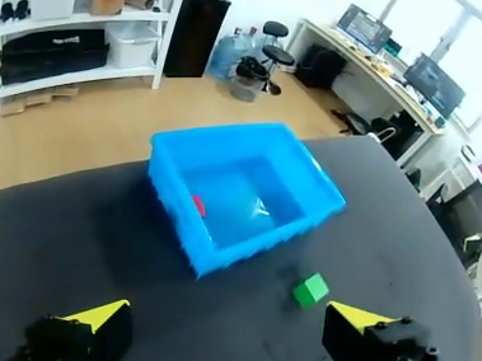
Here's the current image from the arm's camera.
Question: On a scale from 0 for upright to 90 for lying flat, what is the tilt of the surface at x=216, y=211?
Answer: 86 degrees

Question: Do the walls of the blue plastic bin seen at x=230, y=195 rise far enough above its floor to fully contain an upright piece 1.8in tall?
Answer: Yep

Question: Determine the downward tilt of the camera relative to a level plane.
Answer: 42 degrees

